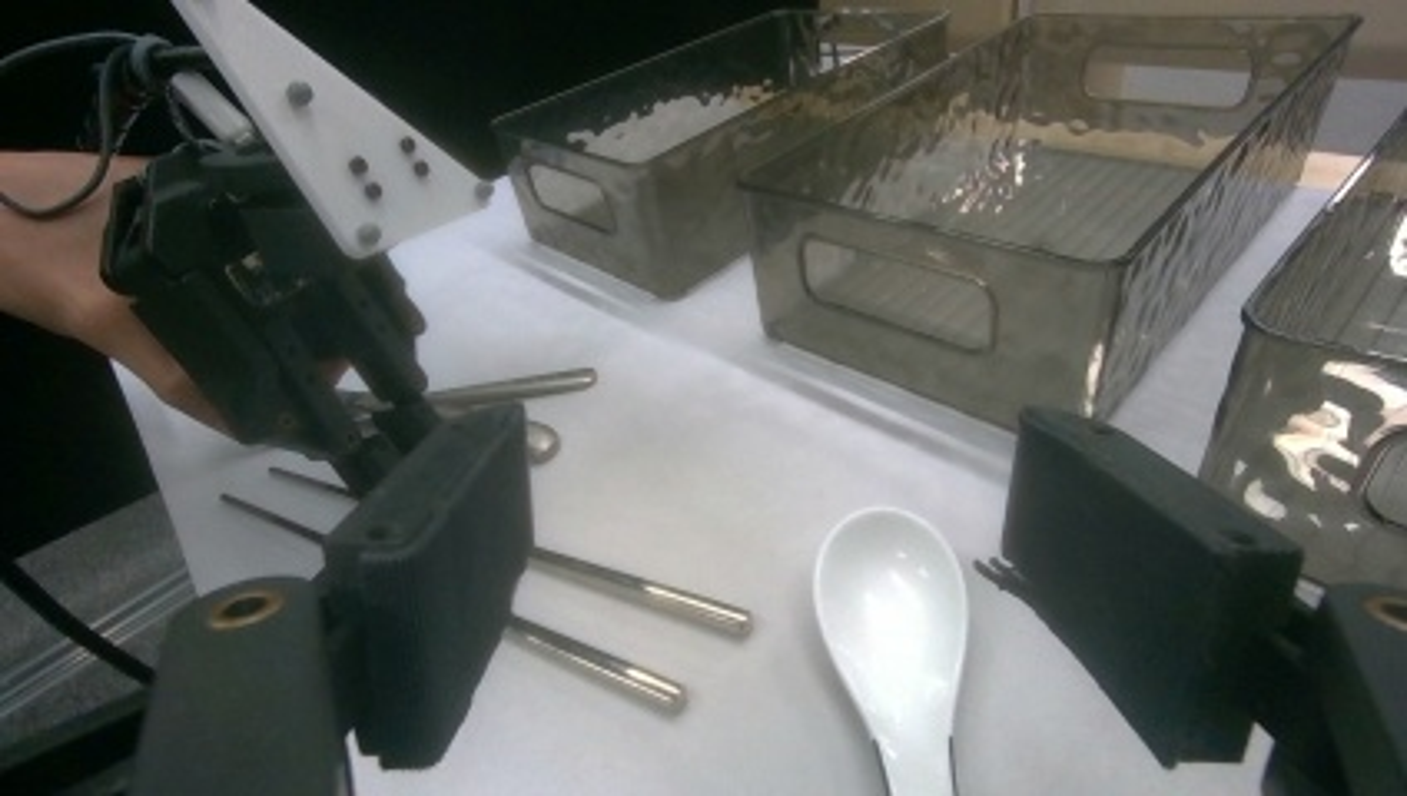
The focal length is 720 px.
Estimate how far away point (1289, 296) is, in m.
0.21
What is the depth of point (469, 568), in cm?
7.3
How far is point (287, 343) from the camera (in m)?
0.22
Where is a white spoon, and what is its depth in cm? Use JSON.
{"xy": [890, 592], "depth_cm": 21.6}
